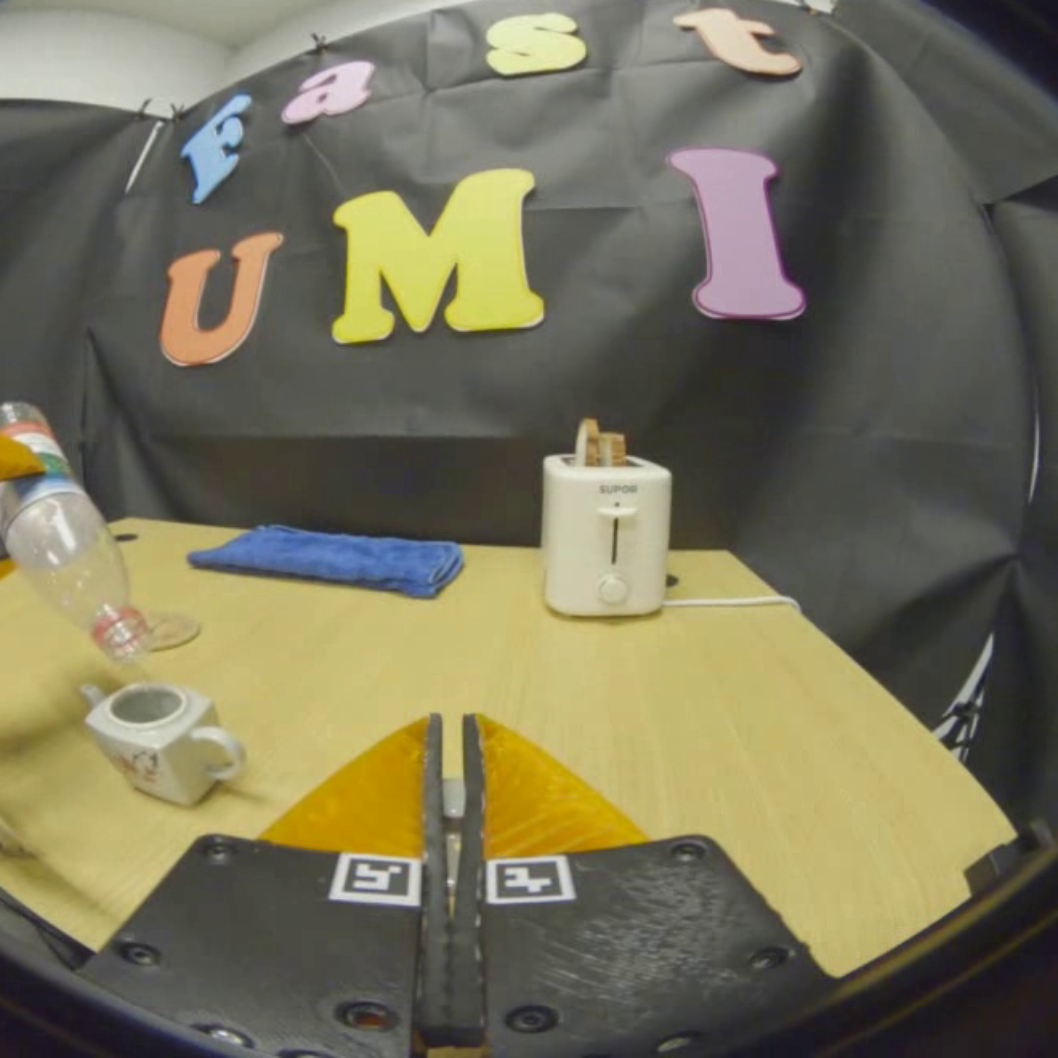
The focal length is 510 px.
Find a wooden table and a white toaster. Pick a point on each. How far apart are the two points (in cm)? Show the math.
Wooden table: at (712, 706), depth ≈ 29.0 cm
White toaster: at (608, 536), depth ≈ 45.2 cm
Difference in the image plane ≈ 12.6 cm
Depth difference = 45.2 - 29.0 = 16.2 cm
Distance = √(difference in the image plane² + depth difference²) = √(12.6² + 16.2²) = 20.5 cm
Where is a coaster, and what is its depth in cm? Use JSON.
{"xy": [169, 630], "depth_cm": 41.3}
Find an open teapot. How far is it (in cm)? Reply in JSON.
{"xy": [159, 738], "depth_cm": 18.4}
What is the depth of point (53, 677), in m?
0.295
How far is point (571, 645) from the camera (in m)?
0.419
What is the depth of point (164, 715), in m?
0.219
